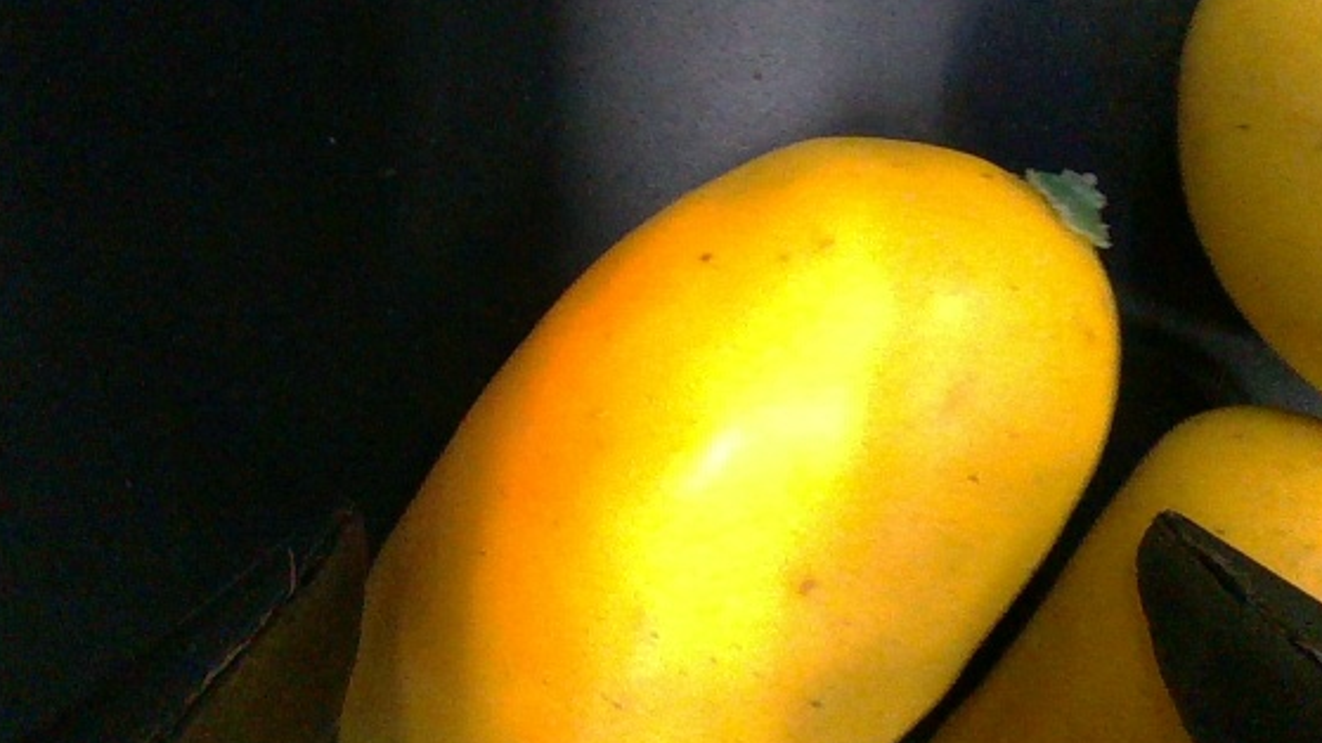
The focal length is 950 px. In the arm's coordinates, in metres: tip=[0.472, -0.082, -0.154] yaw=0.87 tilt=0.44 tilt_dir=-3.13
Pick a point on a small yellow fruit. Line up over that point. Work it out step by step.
Small yellow fruit: pixel (750, 495)
Spot straight below the gripper: (749, 542)
Error right in the image ≈ 0.004 m
Error up in the image ≈ 0.011 m
Image right, in the arm's axes = (cos(yaw), sin(yaw)) = (cos(0.87), sin(0.87)) = (0.645, 0.764)
Image up, in the arm's axes = (-sin(yaw), cos(yaw)) = (-0.764, 0.645)
Move = error right · image right + error up · image up = 0.004 · (0.645, 0.764) + 0.011 · (-0.764, 0.645) = (-0.006, 0.010) m
Target = tip + move = (0.472, -0.082) + (-0.006, 0.010) = (0.466, -0.072) m
Distance to move = √((-0.006)² + 0.010²) = 0.012 m
Lined up to begin with (within 0.02 m)? 0.012 < 0.02, so yes
